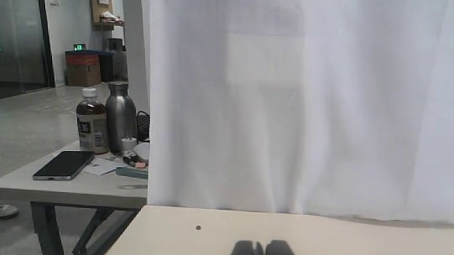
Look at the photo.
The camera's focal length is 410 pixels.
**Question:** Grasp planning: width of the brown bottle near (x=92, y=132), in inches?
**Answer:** 2.8 in

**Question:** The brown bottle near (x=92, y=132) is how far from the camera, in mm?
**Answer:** 1027 mm

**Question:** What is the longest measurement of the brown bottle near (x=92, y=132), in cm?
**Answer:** 15.9 cm

